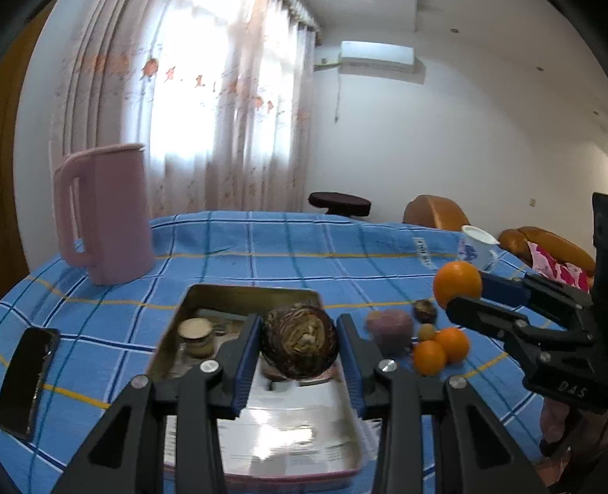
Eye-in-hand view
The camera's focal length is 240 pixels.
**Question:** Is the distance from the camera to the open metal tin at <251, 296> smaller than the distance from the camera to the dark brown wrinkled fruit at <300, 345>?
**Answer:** Nope

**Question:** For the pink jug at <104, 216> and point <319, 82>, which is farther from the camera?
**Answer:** Point <319, 82>.

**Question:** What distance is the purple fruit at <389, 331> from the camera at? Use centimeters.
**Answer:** Looks like 22.5 cm.

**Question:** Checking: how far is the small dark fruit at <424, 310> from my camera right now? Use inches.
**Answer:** The small dark fruit at <424, 310> sits about 11.7 in away.

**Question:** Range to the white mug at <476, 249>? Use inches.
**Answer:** That's 17.6 in.

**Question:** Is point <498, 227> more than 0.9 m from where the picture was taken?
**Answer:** Yep

